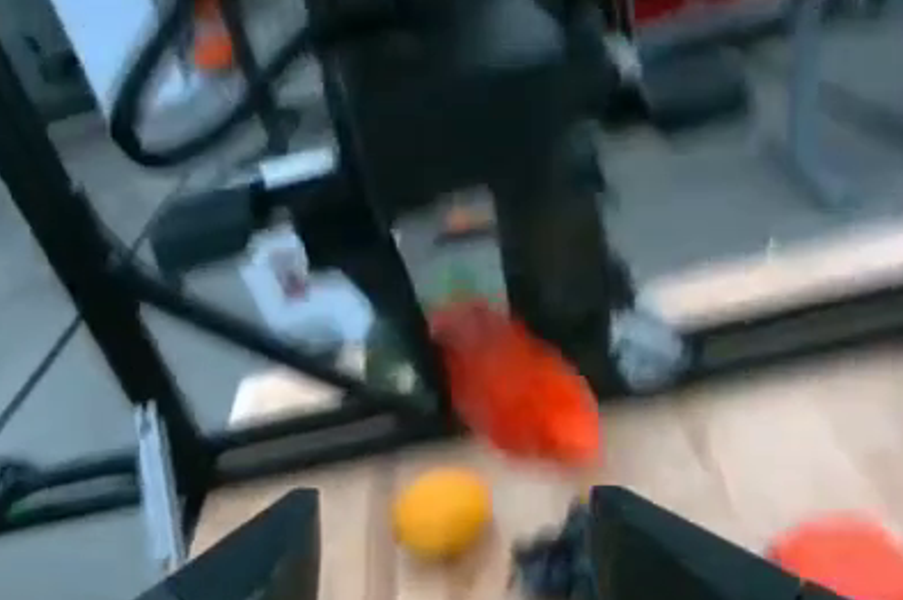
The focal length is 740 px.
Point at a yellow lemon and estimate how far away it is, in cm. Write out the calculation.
Pixel: (441, 507)
Endpoints: (395, 512), (491, 512)
Size in pixels = 491 - 395 = 96 px
Physical size ≈ 6.9 cm
Distance from the camera = focal length * physical size / size in pixels = 740 * 6.9 / 96 = 53.2 cm
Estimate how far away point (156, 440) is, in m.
0.624
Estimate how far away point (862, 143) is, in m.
2.678
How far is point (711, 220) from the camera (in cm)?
252.8
